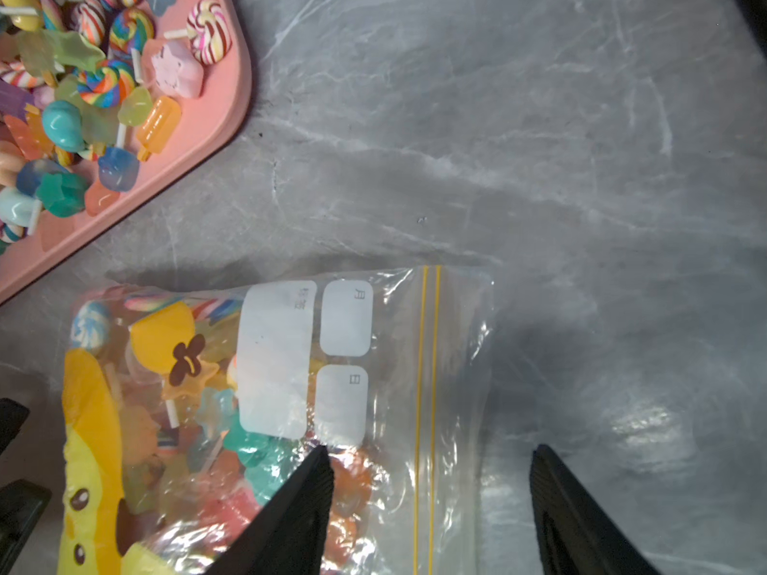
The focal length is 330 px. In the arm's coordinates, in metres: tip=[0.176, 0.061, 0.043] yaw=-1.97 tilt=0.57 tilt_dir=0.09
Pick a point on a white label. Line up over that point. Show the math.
White label: pixel (349, 295)
Spot straight below the gripper: (457, 418)
Offset right in the picture ≈ -0.043 m
Offset up in the picture ≈ 0.045 m
Picture right, in the arm's axes = (cos(yaw), sin(yaw)) = (cos(-1.97), sin(-1.97)) = (-0.389, -0.921)
Picture up, in the arm's axes = (-sin(yaw), cos(yaw)) = (0.921, -0.389)
Move = offset right × picture right + offset up × picture up = -0.043 × (-0.389, -0.921) + 0.045 × (0.921, -0.389) = (0.058, 0.022) m
New position = tip + move = (0.176, 0.061) + (0.058, 0.022) = (0.234, 0.083) m
Length of the move = √(0.058² + 0.022²) = 0.062 m
Lined up before the move (within 0.02 m)? 0.062 ≥ 0.02, so no
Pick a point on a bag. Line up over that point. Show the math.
Bag: pixel (210, 384)
Spot straight below the gripper: (457, 418)
Offset right in the picture ≈ -0.098 m
Offset up in the picture ≈ 0.010 m
Picture right, in the arm's axes = (cos(yaw), sin(yaw)) = (cos(-1.97), sin(-1.97)) = (-0.389, -0.921)
Picture up, in the arm's axes = (-sin(yaw), cos(yaw)) = (0.921, -0.389)
Move = offset right × picture right + offset up × picture up = -0.098 × (-0.389, -0.921) + 0.010 × (0.921, -0.389) = (0.047, 0.086) m
New position = tip + move = (0.176, 0.061) + (0.047, 0.086) = (0.223, 0.147) m
Length of the move = √(0.047² + 0.086²) = 0.098 m
Lined up before the move (within 0.02 m)? 0.098 ≥ 0.02, so no
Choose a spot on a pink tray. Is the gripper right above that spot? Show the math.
Pink tray: pixel (204, 133)
Spot straight below the gripper: (457, 418)
Offset right in the picture ≈ -0.133 m
Offset up in the picture ≈ 0.123 m
Picture right, in the arm's axes = (cos(yaw), sin(yaw)) = (cos(-1.97), sin(-1.97)) = (-0.389, -0.921)
Picture up, in the arm's axes = (-sin(yaw), cos(yaw)) = (0.921, -0.389)
Move = offset right × picture right + offset up × picture up = -0.133 × (-0.389, -0.921) + 0.123 × (0.921, -0.389) = (0.165, 0.075) m
New position = tip + move = (0.176, 0.061) + (0.165, 0.075) = (0.341, 0.136) m
Length of the move = √(0.165² + 0.075²) = 0.181 m
Lined up (within 0.02 m)? 0.181 ≥ 0.02, so no
